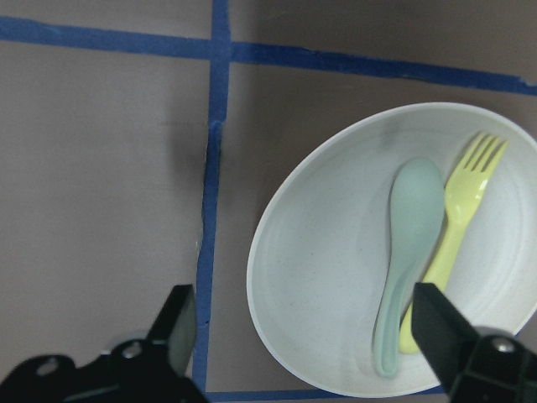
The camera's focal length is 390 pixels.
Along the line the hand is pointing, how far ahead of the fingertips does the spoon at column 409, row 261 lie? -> Looks like 8.5 centimetres.
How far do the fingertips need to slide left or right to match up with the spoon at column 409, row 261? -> Close to 7.0 centimetres to the right.
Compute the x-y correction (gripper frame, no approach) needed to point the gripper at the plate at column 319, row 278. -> It's 1.5 centimetres to the right and 3.0 centimetres down in the gripper's frame.
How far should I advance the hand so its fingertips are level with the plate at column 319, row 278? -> About 8.7 centimetres along the axis.
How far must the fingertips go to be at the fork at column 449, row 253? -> 13.2 centimetres away.
